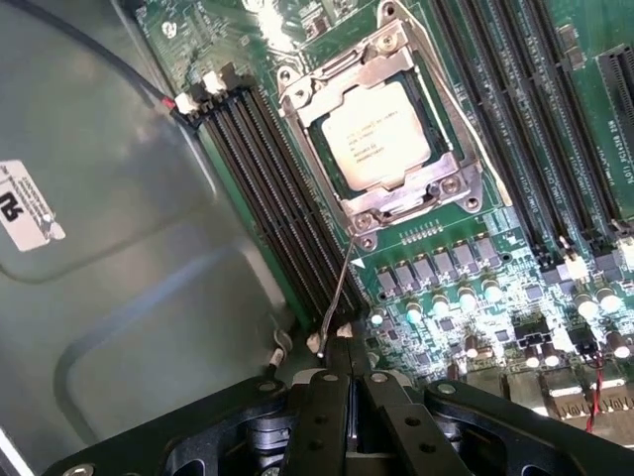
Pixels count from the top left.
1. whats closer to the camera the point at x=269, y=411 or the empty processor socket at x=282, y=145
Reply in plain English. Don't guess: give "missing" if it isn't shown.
missing
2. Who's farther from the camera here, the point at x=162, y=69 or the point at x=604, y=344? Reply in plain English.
Of the point at x=162, y=69 and the point at x=604, y=344, the one sitting further away is the point at x=162, y=69.
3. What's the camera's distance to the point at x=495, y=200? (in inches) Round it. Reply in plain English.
The picture puts the point at x=495, y=200 at a depth of 7 inches.
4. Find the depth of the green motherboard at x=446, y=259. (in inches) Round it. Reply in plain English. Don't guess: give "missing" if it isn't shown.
From the lens, the green motherboard at x=446, y=259 is about 8 inches away.
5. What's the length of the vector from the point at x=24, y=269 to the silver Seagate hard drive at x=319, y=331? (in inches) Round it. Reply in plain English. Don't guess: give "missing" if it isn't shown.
missing
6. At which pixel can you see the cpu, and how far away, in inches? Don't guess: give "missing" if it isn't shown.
x=380, y=146, 7 inches
